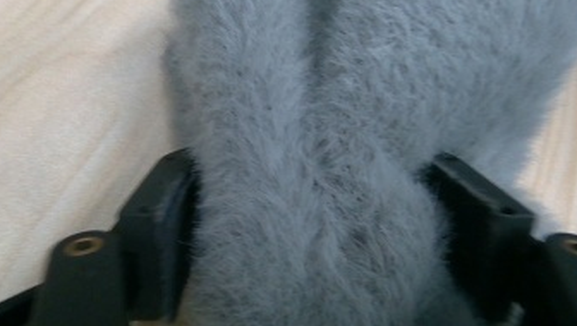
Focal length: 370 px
**Question:** How far into the scene is the surface at column 545, row 271, counting from the camera?
a) 21.6 centimeters
b) 6.4 centimeters
c) 11.8 centimeters
d) 3.5 centimeters
**Answer:** b

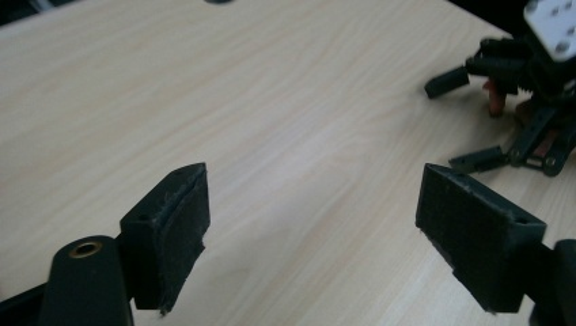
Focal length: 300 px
**Question:** How far into the scene is the surface at column 69, row 131, counting from the camera?
a) 38.3 centimeters
b) 17.2 centimeters
c) 25.6 centimeters
**Answer:** c

